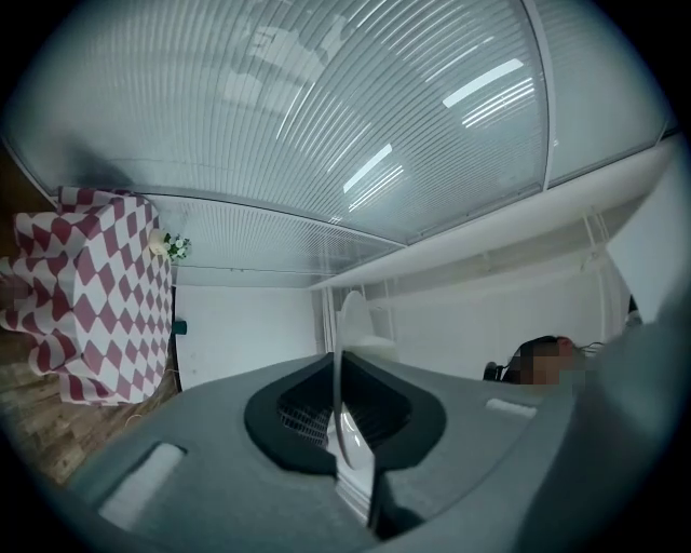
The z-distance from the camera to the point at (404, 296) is 253 cm.
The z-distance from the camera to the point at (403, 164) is 54 cm.
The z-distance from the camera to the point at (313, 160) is 50 cm.
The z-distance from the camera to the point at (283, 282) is 244 cm.
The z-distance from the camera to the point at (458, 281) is 196 cm.
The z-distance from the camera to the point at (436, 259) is 185 cm.
